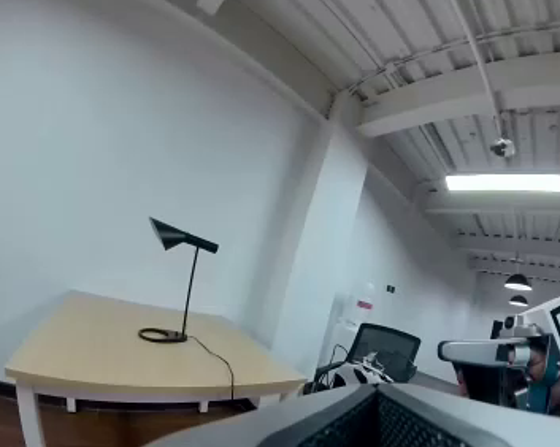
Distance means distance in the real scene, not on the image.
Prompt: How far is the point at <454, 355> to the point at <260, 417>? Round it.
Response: 28 centimeters

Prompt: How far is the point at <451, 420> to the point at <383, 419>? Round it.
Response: 4 centimeters

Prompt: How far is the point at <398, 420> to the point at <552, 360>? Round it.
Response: 29 centimeters

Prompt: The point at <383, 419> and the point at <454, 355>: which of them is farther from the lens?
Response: the point at <454, 355>

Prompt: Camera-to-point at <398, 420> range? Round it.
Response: 6 centimeters

